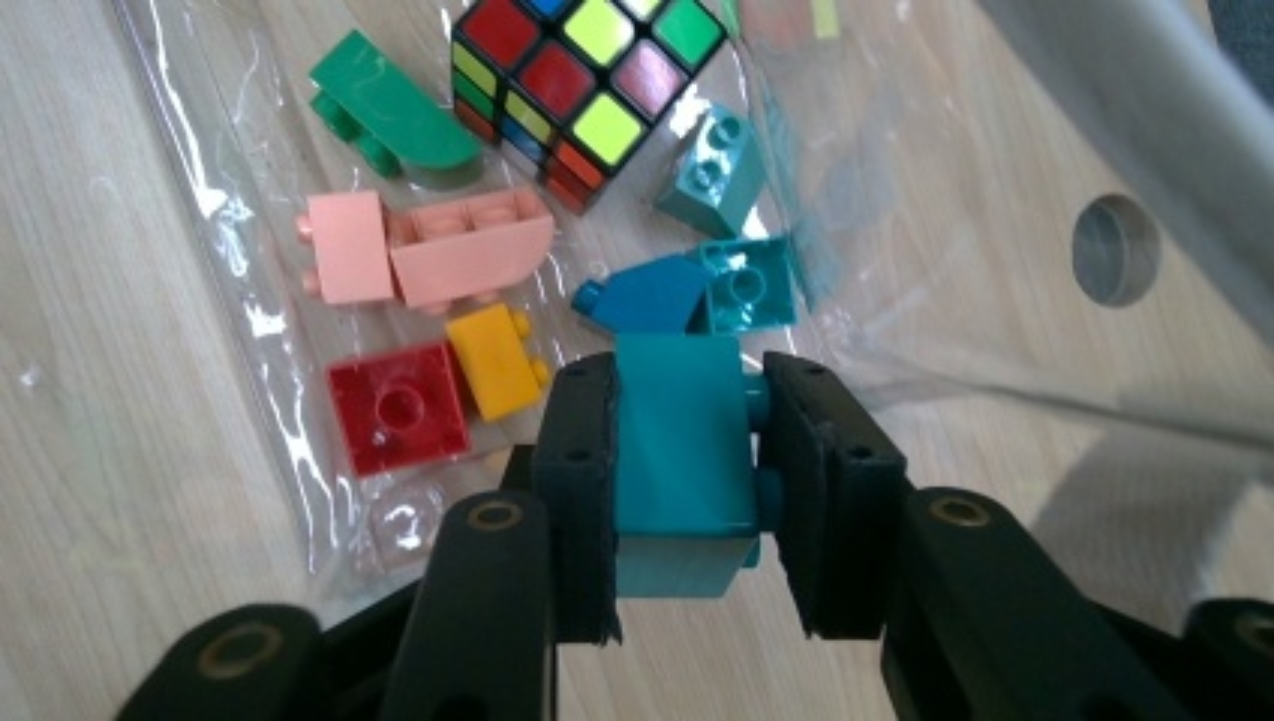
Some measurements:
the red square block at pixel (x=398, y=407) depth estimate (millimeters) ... 199
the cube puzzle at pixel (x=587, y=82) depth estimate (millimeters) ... 173
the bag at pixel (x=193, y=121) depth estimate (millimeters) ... 202
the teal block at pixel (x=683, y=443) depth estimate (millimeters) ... 96
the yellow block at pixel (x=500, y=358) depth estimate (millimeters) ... 194
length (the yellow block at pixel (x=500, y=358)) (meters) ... 0.032
